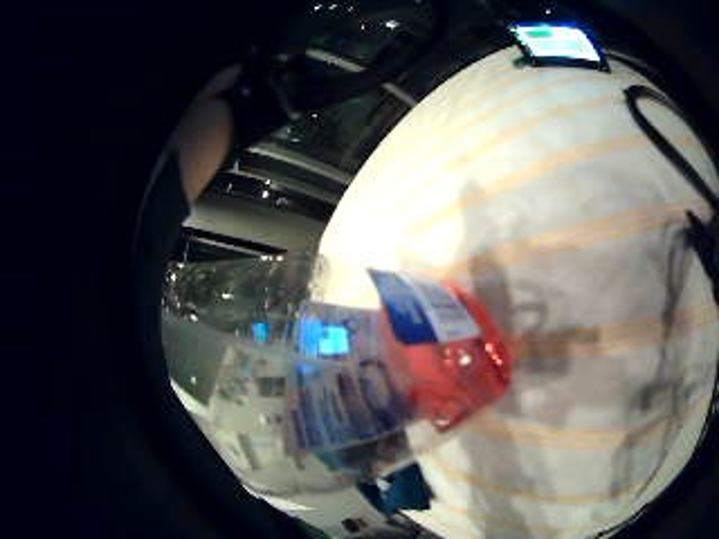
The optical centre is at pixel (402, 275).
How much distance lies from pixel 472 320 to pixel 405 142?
382 millimetres

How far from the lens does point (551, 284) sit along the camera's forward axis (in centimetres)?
8.5

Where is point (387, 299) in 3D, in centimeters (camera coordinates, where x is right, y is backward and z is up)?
(-0.7, -8.0, -1.1)

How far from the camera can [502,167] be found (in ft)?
0.41

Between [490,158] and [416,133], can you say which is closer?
[490,158]

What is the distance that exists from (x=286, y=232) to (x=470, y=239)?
5.010 ft

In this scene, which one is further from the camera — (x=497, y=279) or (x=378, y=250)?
(x=378, y=250)

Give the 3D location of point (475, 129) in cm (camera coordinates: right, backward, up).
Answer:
(9.1, -15.7, 18.4)

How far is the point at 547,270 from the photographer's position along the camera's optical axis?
0.292 ft

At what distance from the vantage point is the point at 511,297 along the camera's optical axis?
107 mm

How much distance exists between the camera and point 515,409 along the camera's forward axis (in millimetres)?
80

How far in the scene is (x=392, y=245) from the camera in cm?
25.4

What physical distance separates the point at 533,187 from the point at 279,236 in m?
1.57

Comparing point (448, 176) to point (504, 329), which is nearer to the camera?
point (504, 329)

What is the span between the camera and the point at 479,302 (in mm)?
126

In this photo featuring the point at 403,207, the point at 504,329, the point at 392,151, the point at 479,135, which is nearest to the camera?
the point at 504,329

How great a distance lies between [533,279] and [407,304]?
0.284 feet

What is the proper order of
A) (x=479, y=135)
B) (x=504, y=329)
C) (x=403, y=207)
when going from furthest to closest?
(x=403, y=207) → (x=479, y=135) → (x=504, y=329)

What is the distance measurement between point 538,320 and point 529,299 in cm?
1.5

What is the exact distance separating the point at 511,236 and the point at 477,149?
0.12 metres

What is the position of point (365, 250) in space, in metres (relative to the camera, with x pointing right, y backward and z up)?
(-0.076, -0.341, 0.051)

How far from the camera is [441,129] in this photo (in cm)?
21.4

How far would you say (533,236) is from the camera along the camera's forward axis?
0.10 meters
